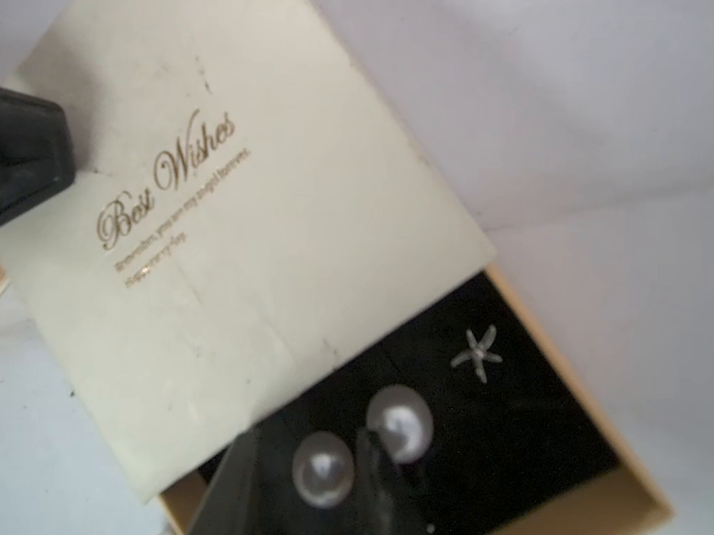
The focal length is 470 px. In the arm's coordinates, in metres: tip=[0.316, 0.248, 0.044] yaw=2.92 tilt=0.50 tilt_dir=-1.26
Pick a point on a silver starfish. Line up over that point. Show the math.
Silver starfish: at (475, 351)
Going straight down, the gripper lands at: (318, 447)
Gap right in the picture: about 0.032 m
Gap up in the picture: about 0.022 m
Picture right, in the arm's axes = (cos(yaw), sin(yaw)) = (cos(2.92), sin(2.92)) = (-0.976, 0.220)
Picture up, in the arm's axes = (-sin(yaw), cos(yaw)) = (-0.220, -0.976)
Move = gap right * picture right + gap up * picture up = 0.032 * (-0.976, 0.220) + 0.022 * (-0.220, -0.976) = (-0.036, -0.014) m
New position = tip + move = (0.316, 0.248) + (-0.036, -0.014) = (0.280, 0.234) m
Distance to move = sqrt((-0.036)^2 + (-0.014)^2) = 0.039 m
Lined up to begin with (within 0.02 m)? 0.039 >= 0.02, so no
